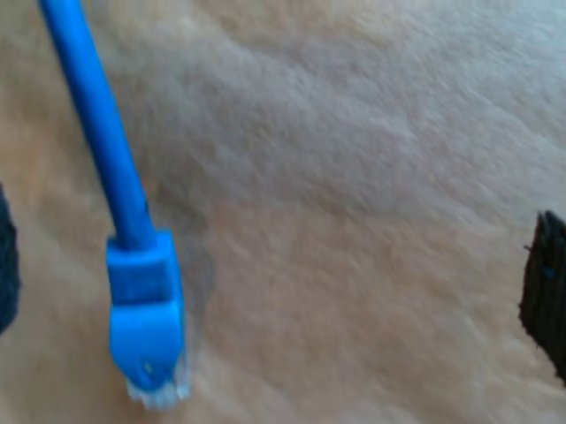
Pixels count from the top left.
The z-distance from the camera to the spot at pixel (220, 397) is 5in.
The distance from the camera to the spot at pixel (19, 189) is 5in.
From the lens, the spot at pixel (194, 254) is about 5in away.
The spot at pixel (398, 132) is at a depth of 4in.
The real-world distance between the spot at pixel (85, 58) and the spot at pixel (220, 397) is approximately 3in.
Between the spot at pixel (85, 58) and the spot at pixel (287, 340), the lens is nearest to the spot at pixel (85, 58).
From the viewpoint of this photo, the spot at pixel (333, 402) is 5in away.
